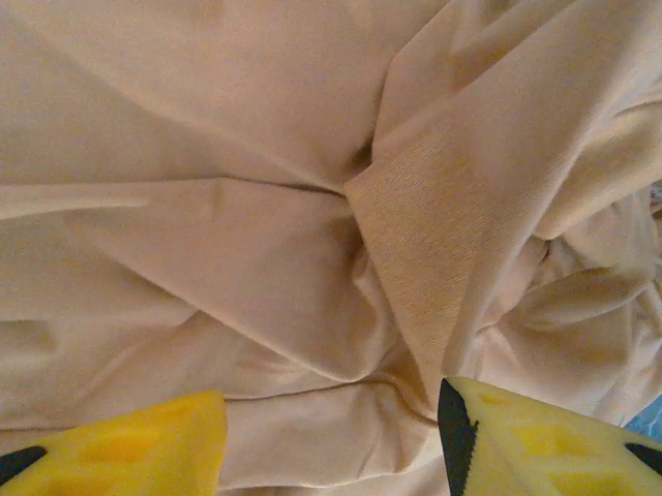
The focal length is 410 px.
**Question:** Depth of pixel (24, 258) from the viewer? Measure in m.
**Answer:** Approximately 0.112 m.

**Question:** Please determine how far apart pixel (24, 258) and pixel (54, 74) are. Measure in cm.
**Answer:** Approximately 5.1 cm.

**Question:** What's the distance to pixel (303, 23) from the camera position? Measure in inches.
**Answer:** Approximately 4.9 in.

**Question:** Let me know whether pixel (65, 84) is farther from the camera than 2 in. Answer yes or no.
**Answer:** Yes.

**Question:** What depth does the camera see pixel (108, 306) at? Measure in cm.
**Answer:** Approximately 12.0 cm.

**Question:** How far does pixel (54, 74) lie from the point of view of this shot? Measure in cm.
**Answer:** Approximately 10.5 cm.

